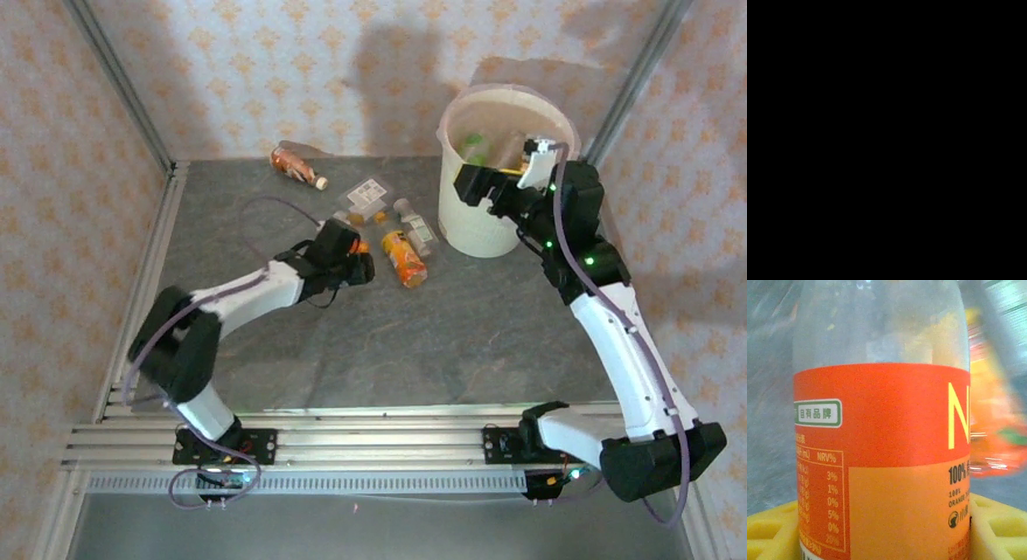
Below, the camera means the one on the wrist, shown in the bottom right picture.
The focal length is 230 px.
Is point (783, 293) more remote from the camera than the orange-labelled plastic bottle at (881, 438)? Write 1 for yes and 0 for no. -> 1
Not the pixel distance, the real one: how far is the orange-labelled plastic bottle at (881, 438) from point (802, 477) in centimetres? -> 2.7
Where along the depth axis is point (780, 444), counting from the camera in centimetres? -> 16.8
